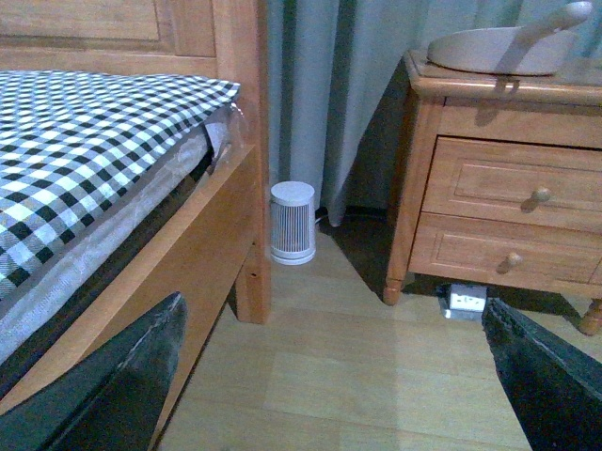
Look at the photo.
Which object lies further away from the lens, the point at [56, 111] or the point at [171, 342]?
Answer: The point at [56, 111].
Tell me: the point at [231, 129] or the point at [15, 303], which is nearer the camera?
Answer: The point at [15, 303].
Where in the image can you see a bed? Don't guess: give "can't see it" if it isn't shown.
Answer: [95, 141]
From where this photo was taken, how far away is the wooden floor at [376, 377]? No need to be exact. Don't guess: give "can't see it" if it isn't shown.
Answer: 711 millimeters.
